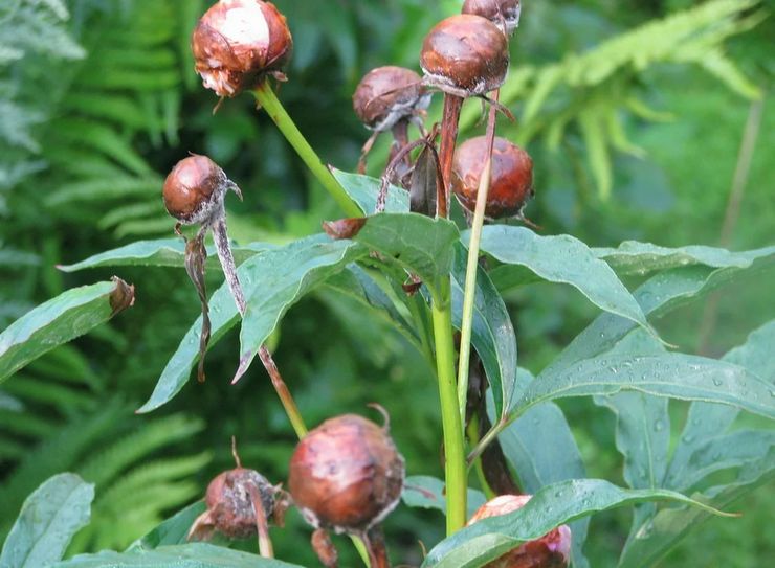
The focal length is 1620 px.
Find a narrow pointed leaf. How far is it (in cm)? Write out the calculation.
Position in the image: (251, 281)
Endpoints: (138, 411), (325, 235)
Span in pixels = √((325 − 138)² + (411 − 235)²) = 257 px
Actual span ≈ 7.1 cm
Distance = focal length × actual span / span in pixels = 1620 × 7.1 / 257 = 44.8 cm
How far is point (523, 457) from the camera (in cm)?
59.6
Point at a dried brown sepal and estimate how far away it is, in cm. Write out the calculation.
Position in the image: (199, 284)
Endpoints: (197, 232), (203, 381)
Span in pixels = √((203 − 197)² + (381 − 232)²) = 149 px
Actual span ≈ 4.3 cm
Distance = focal length × actual span / span in pixels = 1620 × 4.3 / 149 = 46.8 cm
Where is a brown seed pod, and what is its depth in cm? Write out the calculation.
Position in the image: (346, 475)
Endpoints: (318, 527), (372, 422)
Span in pixels = √((372 − 318)² + (527 − 422)²) = 118 px
Actual span ≈ 3.0 cm
Distance = focal length × actual span / span in pixels = 1620 × 3.0 / 118 = 41.2 cm
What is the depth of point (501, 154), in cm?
51.7
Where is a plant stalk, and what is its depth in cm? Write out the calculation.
Position in the image: (473, 270)
Endpoints: (461, 417), (495, 91)
Span in pixels = √((495 − 461)² + (417 − 91)²) = 328 px
Actual span ≈ 9.6 cm
Distance = focal length × actual span / span in pixels = 1620 × 9.6 / 328 = 47.4 cm
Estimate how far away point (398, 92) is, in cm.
53.6
